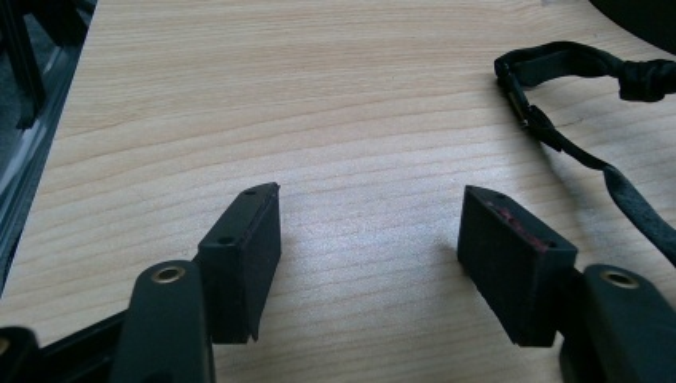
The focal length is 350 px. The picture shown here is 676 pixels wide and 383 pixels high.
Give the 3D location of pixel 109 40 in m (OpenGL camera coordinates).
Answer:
(-0.105, 0.069, -0.157)

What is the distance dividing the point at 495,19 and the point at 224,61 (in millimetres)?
131

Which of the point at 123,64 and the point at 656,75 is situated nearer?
the point at 656,75

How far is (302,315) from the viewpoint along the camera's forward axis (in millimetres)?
98

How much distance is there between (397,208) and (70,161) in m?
0.117

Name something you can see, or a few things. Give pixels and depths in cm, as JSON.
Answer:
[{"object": "strap", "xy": [557, 64], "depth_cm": 13.1}]

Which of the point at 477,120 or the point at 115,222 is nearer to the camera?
the point at 115,222

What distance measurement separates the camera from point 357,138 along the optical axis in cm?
13.1

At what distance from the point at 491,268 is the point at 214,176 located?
9.2 cm

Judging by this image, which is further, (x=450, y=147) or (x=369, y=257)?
(x=450, y=147)

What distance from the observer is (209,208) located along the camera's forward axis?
0.377 ft

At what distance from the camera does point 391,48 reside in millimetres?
157

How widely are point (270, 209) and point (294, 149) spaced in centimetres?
4.9

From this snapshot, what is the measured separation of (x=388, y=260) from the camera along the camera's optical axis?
0.350 ft

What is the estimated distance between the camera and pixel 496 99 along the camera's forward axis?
0.465 feet

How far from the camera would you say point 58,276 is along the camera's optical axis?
0.102 metres

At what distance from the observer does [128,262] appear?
10.5cm

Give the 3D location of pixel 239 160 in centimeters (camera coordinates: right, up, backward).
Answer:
(-3.6, 1.1, -12.5)
